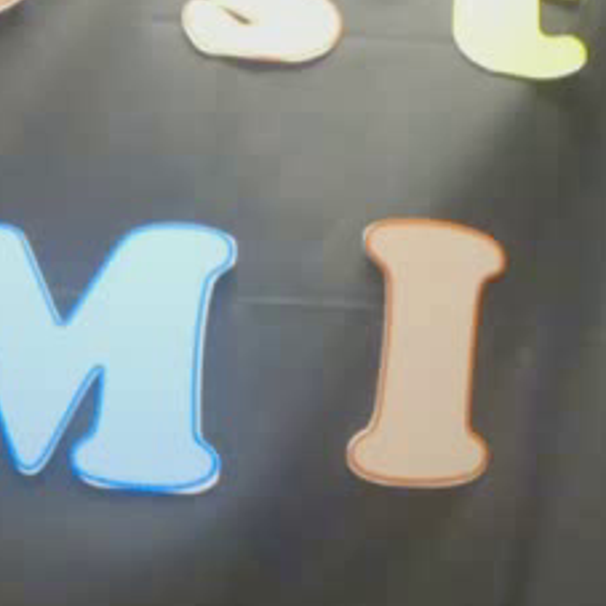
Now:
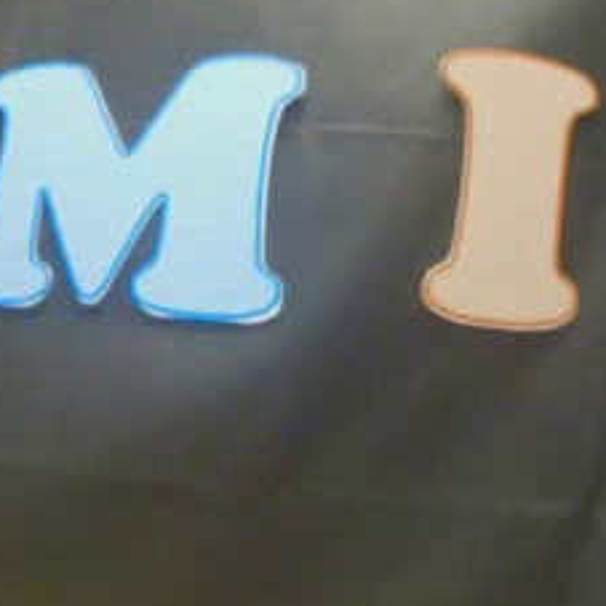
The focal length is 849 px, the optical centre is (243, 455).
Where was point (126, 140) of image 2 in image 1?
[62, 309]
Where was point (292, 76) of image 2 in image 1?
[223, 247]
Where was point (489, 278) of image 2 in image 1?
[407, 440]
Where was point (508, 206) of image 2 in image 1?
[424, 372]
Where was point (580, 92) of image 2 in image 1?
[490, 257]
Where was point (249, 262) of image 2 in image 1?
[186, 434]
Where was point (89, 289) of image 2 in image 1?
[29, 459]
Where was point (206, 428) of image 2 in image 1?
[148, 589]
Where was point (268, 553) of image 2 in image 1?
out of view
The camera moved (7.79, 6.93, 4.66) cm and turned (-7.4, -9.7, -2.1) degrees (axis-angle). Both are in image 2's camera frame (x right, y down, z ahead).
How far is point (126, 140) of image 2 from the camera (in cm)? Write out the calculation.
In image 1: (62, 309)
Lens distortion: too large to triangulate
Estimated depth ≈ 78.4 cm
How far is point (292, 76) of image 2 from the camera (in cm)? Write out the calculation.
In image 1: (223, 247)
Lens distortion: too large to triangulate
Estimated depth ≈ 75.8 cm
